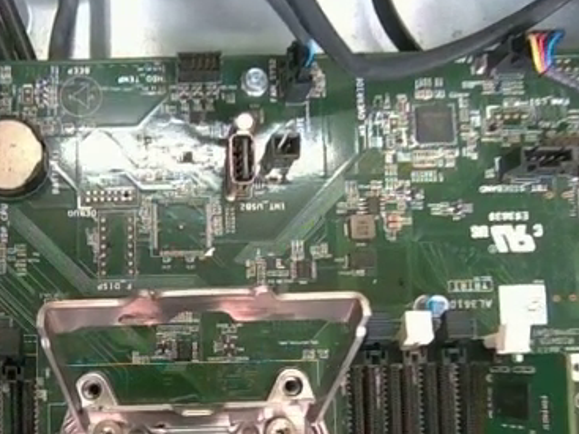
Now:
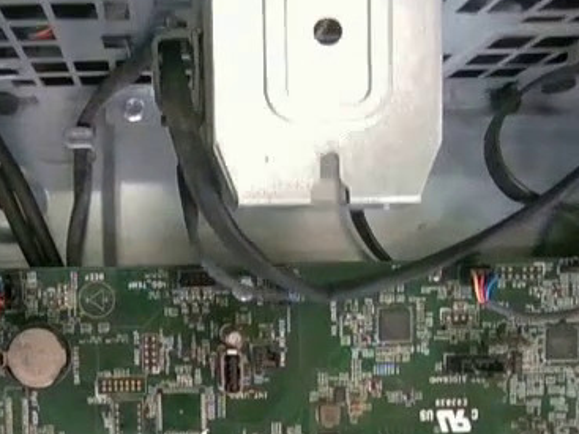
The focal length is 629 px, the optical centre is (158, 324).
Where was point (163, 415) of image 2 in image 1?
[159, 231]
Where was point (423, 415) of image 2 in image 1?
[475, 231]
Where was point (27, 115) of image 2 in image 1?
out of view
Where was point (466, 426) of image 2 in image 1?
[528, 245]
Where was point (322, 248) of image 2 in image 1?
hidden
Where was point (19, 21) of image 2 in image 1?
out of view
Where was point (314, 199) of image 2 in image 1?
out of view
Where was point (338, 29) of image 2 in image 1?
out of view
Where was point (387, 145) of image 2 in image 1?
out of view
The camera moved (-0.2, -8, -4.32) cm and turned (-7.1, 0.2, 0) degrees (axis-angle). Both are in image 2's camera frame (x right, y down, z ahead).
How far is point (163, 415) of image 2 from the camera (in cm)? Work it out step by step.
In image 1: (159, 231)
Lens distortion: small
Corrected for the turn = (159, 231) rotated by (7.1, -0.2, 0) degrees = (157, 149)
Disparity in y = 149 - 415 = -266 px
Pixels from centre = 149 - 324 = -175 px
Depth = (focal length × move down - pixels from centre × move ahead) / disparity = (629 × (-8) - (-175) × (-4.32)) / (-266) = (-5032 - 756) / (-266) = -5788 / (-266) = 21.8 cm
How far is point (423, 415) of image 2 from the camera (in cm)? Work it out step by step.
In image 1: (475, 231)
Lens distortion: small
Corrected for the turn = (475, 231) rotated by (7.1, -0.2, 0) degrees = (481, 150)
Disparity in y = 150 - 415 = -265 px
Pixels from centre = 150 - 324 = -174 px
Depth = (focal length × move down - pixels from centre × move ahead) / disparity = (629 × (-8) - (-174) × (-4.32)) / (-265) = (-5032 - 751.68) / (-265) = -5783.68 / (-265) = 21.8 cm
